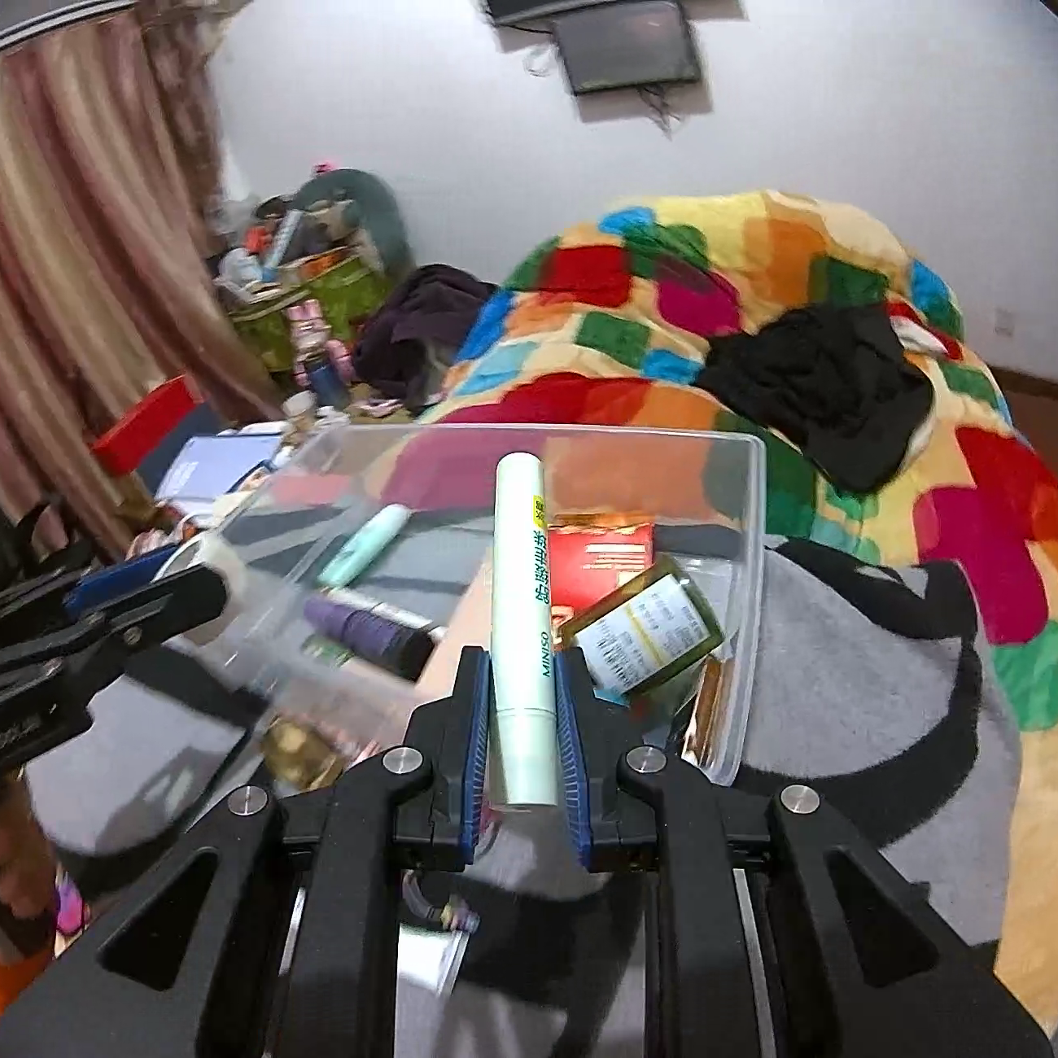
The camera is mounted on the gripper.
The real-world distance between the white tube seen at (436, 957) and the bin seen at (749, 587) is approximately 16.1 cm.
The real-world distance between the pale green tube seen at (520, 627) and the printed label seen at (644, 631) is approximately 6.6 cm.
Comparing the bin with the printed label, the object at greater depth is the printed label.
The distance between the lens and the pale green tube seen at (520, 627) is 12.0 cm.
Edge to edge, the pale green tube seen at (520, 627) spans 1.5 cm.
